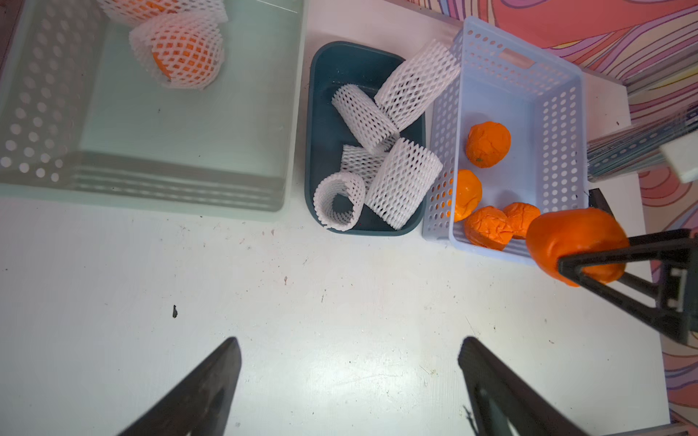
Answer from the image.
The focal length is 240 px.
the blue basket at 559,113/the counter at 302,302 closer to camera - The counter
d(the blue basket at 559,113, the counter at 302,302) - 557 mm
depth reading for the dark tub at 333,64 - 348 mm
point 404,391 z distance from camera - 351 mm
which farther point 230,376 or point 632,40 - Point 632,40
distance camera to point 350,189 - 262 mm
